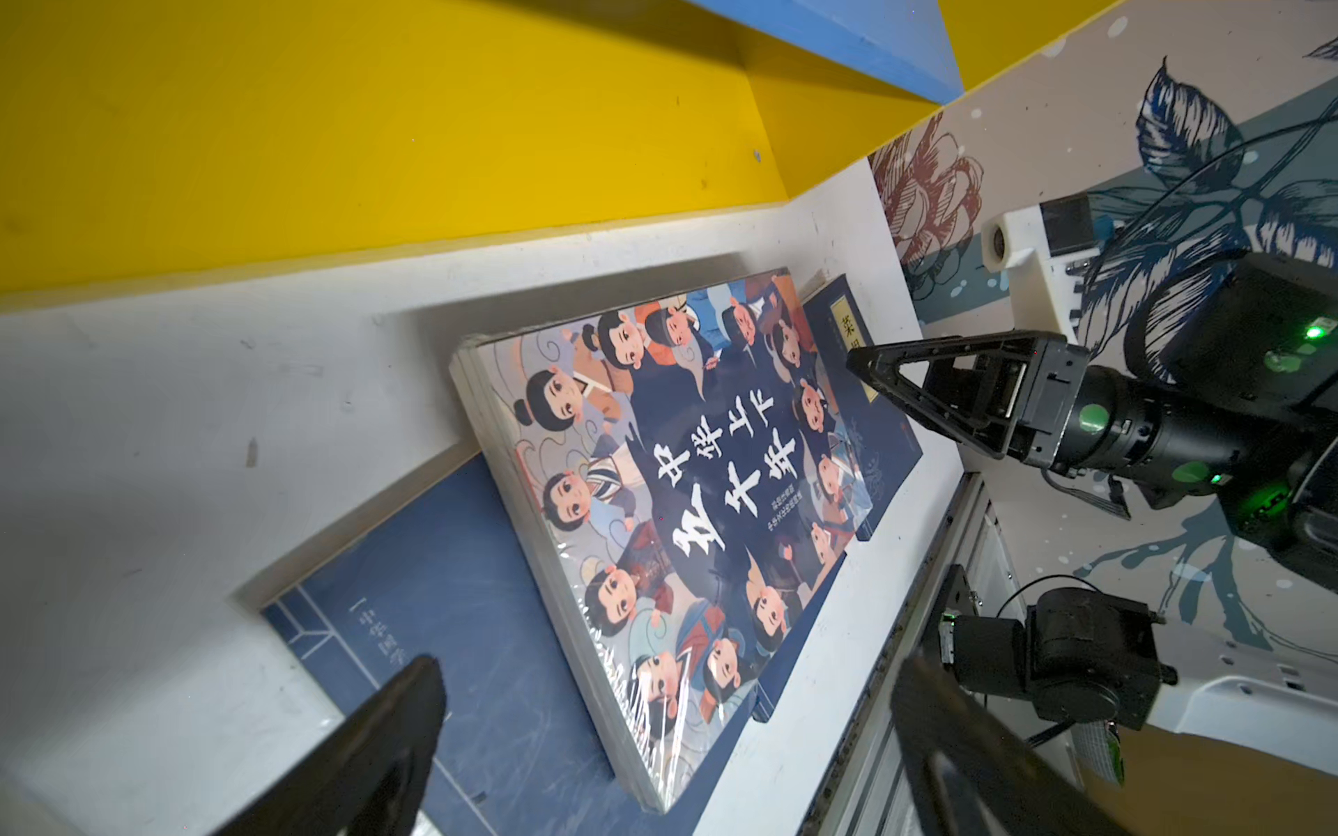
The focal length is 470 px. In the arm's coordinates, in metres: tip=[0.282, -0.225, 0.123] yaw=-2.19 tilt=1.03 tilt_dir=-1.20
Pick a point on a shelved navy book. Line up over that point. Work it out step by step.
Shelved navy book: at (429, 587)
Where the gripper would land: (459, 639)
Error right in the image ≈ -0.013 m
Error up in the image ≈ 0.017 m
Image right, in the arm's axes = (cos(yaw), sin(yaw)) = (cos(-2.19), sin(-2.19)) = (-0.580, -0.814)
Image up, in the arm's axes = (-sin(yaw), cos(yaw)) = (0.814, -0.580)
Move = error right · image right + error up · image up = -0.013 · (-0.580, -0.814) + 0.017 · (0.814, -0.580) = (0.021, 0.001) m
Target = tip + move = (0.282, -0.225) + (0.021, 0.001) = (0.303, -0.224) m
Length of the move = √(0.021² + 0.001²) = 0.021 m
Already lined up (within 0.02 m)? 0.021 ≥ 0.02, so no
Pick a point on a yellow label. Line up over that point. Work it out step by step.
Yellow label: at (847, 326)
Where the gripper would land: (459, 639)
Error right in the image ≈ 0.308 m
Error up in the image ≈ 0.222 m
Image right, in the arm's axes = (cos(yaw), sin(yaw)) = (cos(-2.19), sin(-2.19)) = (-0.580, -0.814)
Image up, in the arm's axes = (-sin(yaw), cos(yaw)) = (0.814, -0.580)
Move = error right · image right + error up · image up = 0.308 · (-0.580, -0.814) + 0.222 · (0.814, -0.580) = (0.002, -0.379) m
Target = tip + move = (0.282, -0.225) + (0.002, -0.379) = (0.284, -0.604) m
Length of the move = √(0.002² + (-0.379)²) = 0.379 m
Already lined up (within 0.02 m)? 0.379 ≥ 0.02, so no
